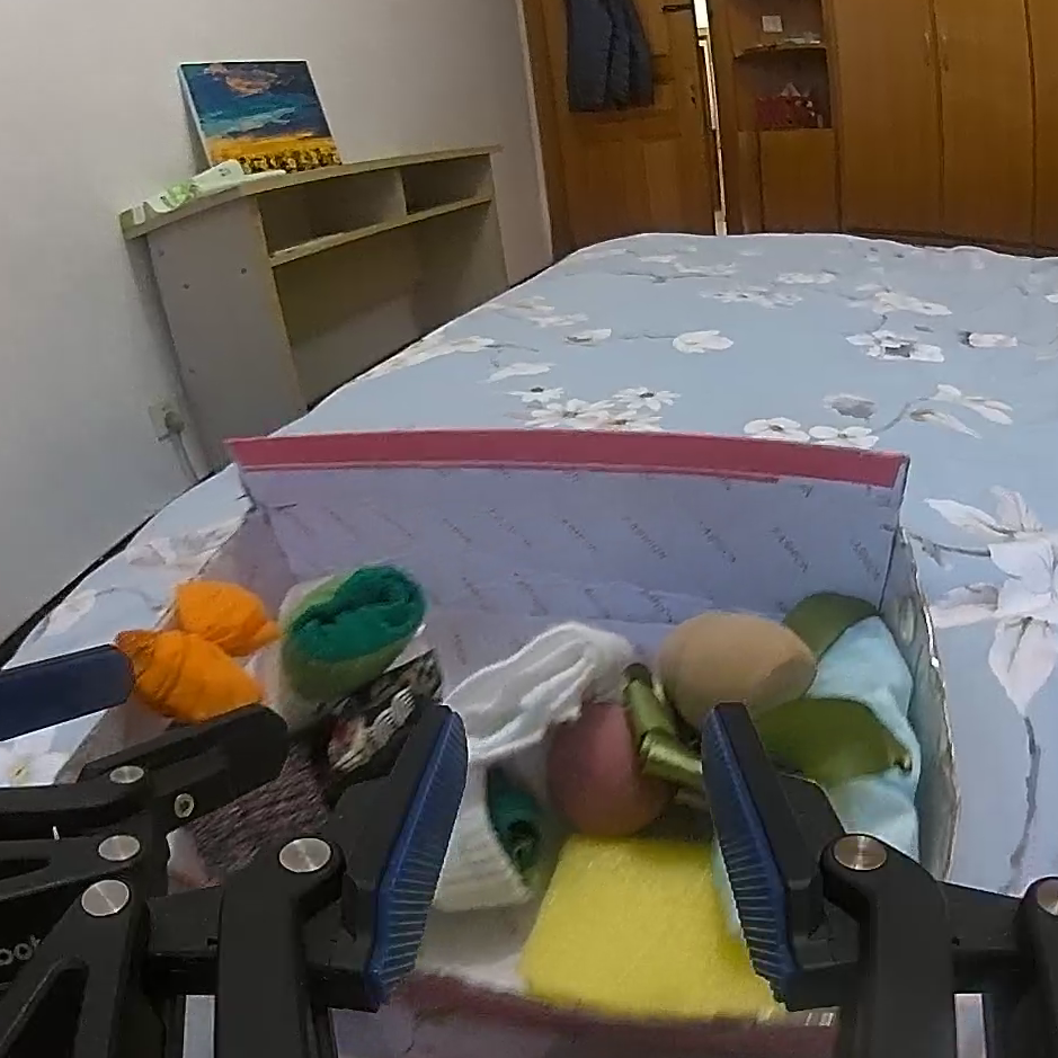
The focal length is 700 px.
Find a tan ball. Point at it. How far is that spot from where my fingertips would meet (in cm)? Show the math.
Where the fingertips would meet: at (594, 735), depth ≈ 12.9 cm
Tan ball: at (732, 660), depth ≈ 19.3 cm
Forward = object depth - fingertip depth = 19.3 - 12.9 = 6.4 cm
Right of the fingertips ≈ 4.0 cm
Down from the fingertips ≈ -0.3 cm
Total distance = sqrt(forward^2 + right^2 + down^2) = sqrt(6.4^2 + 4.0^2 + (-0.3)^2) = 7.6 cm
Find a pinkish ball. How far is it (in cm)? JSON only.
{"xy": [611, 780], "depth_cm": 18.5}
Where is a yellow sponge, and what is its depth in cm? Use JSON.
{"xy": [645, 935], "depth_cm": 15.9}
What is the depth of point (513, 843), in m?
0.18
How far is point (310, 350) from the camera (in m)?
1.81
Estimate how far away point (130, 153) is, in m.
1.12
